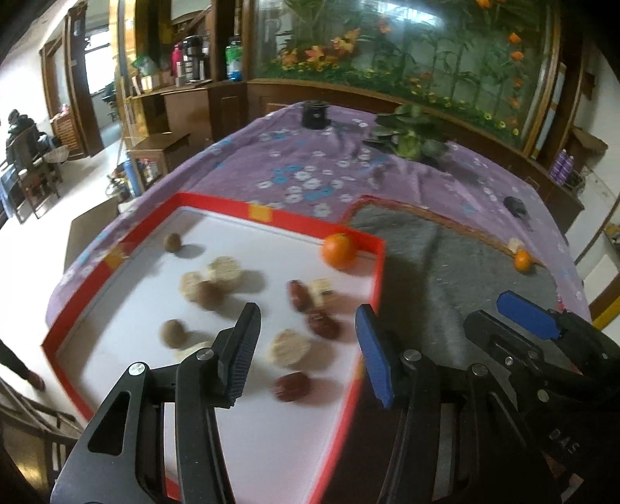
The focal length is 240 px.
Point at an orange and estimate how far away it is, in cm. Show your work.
Pixel: (339, 251)
Edge pixels: (332, 267), (345, 234)
Size in the image = √((345 − 332)² + (267 − 234)²) = 35 px
Real size ≈ 3.2 cm
Distance from the camera = focal length × real size / size in the image = 240 × 3.2 / 35 = 21.9 cm
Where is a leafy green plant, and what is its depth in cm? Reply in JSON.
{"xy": [407, 133], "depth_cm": 39.6}
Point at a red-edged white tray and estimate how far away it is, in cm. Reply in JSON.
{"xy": [281, 448], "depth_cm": 11.7}
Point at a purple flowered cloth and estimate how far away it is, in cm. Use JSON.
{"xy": [274, 163], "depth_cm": 38.0}
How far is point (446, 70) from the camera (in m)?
0.860
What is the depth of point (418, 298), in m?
0.217
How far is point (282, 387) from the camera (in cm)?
13.5
